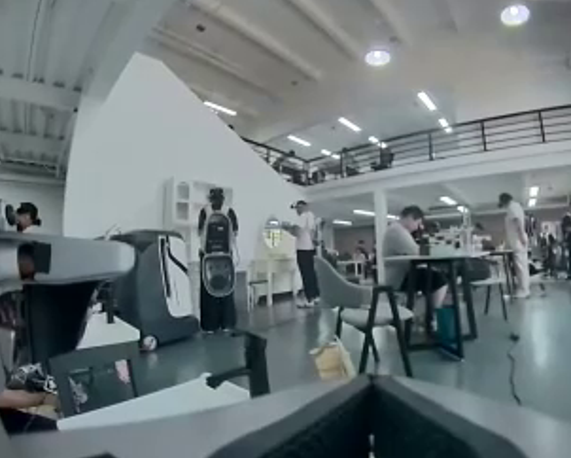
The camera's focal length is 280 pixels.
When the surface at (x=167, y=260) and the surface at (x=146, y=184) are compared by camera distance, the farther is the surface at (x=146, y=184).
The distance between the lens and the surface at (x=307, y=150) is 30.6 feet.
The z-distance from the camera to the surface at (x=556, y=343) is 4.7 feet.
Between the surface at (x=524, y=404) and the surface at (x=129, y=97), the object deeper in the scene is the surface at (x=129, y=97).
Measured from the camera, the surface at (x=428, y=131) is 18.8 feet away.
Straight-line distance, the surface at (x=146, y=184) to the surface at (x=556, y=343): 15.4 feet.
